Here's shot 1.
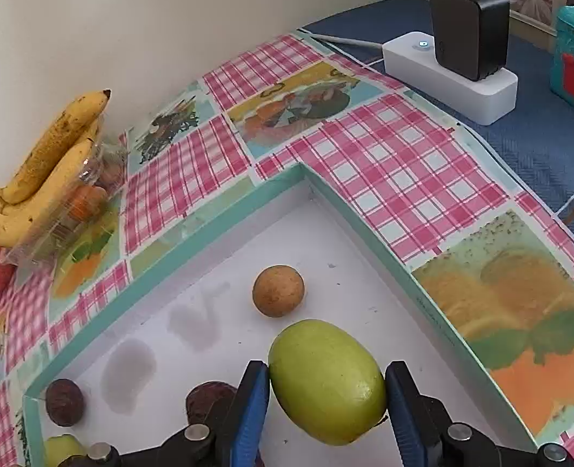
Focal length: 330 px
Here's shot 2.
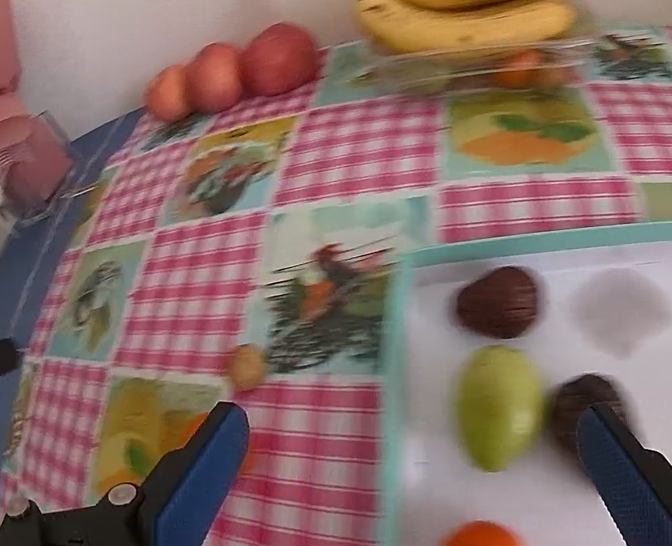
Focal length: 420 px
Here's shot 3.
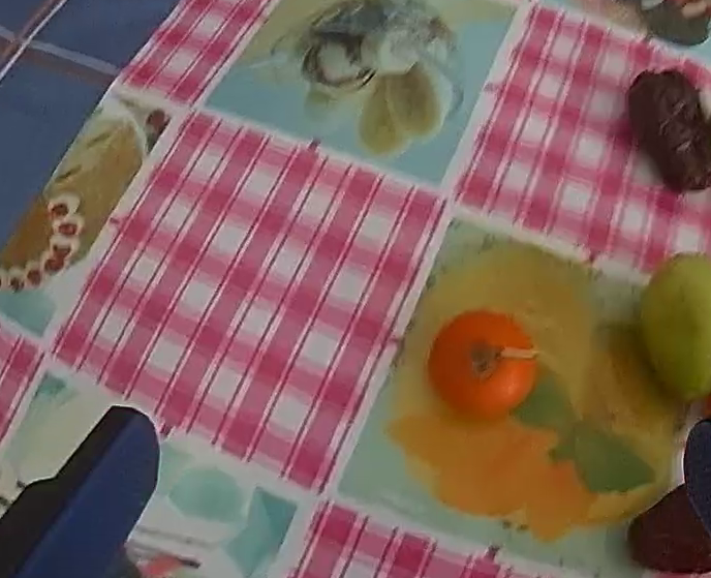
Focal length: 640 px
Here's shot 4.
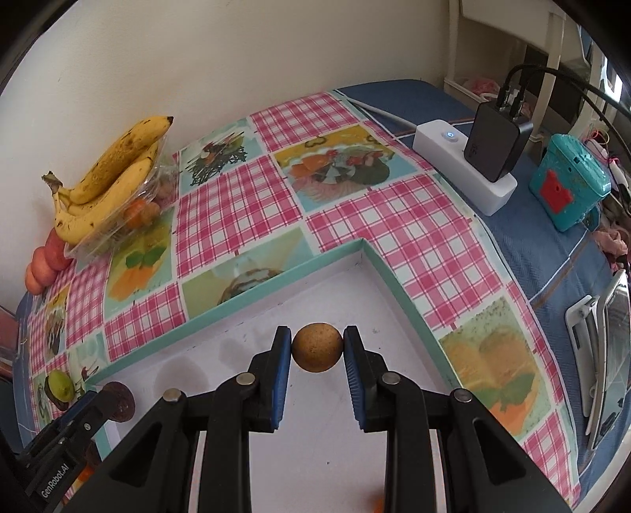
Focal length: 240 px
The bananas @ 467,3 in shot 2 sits 26 cm from the camera.
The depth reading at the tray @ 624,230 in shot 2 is 17 cm.
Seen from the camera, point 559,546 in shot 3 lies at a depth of 20 cm.
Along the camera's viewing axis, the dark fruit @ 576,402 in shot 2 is 14 cm out.
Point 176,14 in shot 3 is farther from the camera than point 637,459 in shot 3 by 8 cm.
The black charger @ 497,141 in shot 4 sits 13 cm from the camera.
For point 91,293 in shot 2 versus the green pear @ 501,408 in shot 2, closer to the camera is the green pear @ 501,408 in shot 2.
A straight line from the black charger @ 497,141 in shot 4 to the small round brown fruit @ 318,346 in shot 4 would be 19 cm long.
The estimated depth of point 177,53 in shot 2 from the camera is 47 cm.
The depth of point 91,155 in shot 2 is 52 cm.
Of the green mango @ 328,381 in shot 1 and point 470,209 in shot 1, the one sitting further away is point 470,209 in shot 1.
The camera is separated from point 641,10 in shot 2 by 28 cm.
